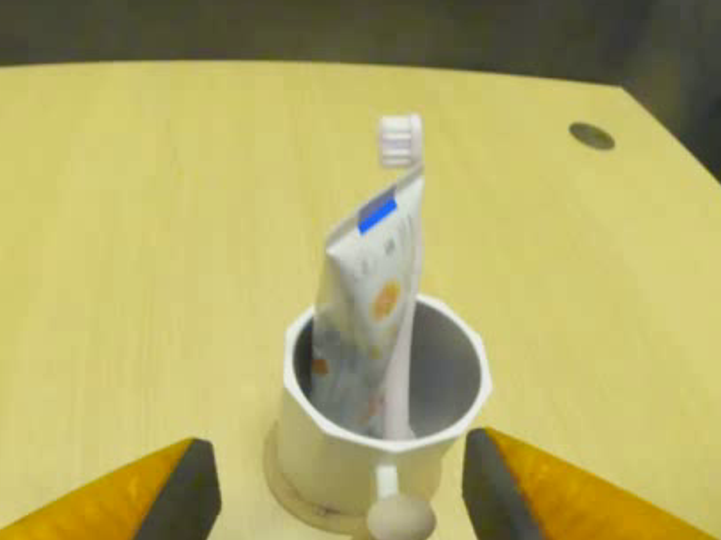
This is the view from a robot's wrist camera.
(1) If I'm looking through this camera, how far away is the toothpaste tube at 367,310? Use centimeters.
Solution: I'd estimate 18.3 centimeters.
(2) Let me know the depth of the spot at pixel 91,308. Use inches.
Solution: 13.4 inches or so.
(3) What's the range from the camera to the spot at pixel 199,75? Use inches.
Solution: Looks like 23.1 inches.
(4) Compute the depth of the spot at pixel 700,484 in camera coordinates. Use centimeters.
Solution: The spot at pixel 700,484 sits about 30.2 centimeters away.
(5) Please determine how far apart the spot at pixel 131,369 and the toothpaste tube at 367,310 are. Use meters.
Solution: My estimate is 0.199 meters.
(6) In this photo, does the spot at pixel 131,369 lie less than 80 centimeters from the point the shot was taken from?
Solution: Yep
